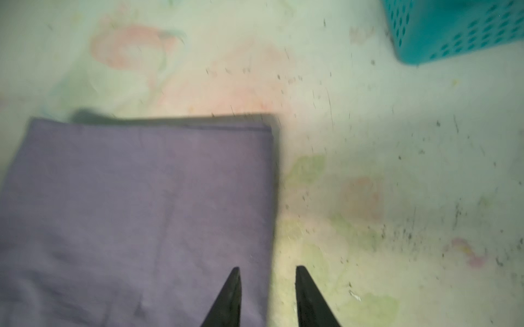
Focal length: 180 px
Which way is the teal basket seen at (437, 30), left or right of the gripper jaws? right
Distance the end effector must still advance to draw level with the teal basket? Report lengths in meters. 0.124 metres
To get the teal basket straight ahead of the gripper, up or down in its camera view? up
